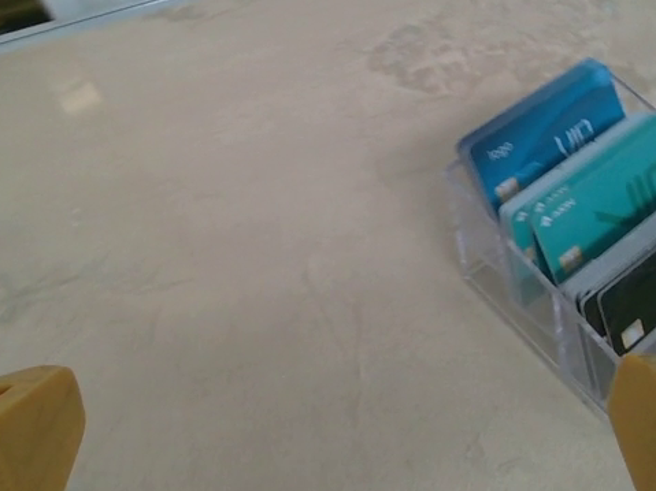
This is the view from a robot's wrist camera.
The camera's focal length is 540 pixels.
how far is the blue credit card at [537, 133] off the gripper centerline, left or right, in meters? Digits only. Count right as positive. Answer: +0.087
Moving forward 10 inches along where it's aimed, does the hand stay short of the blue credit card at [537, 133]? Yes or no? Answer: no
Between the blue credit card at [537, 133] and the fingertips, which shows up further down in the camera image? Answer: the fingertips
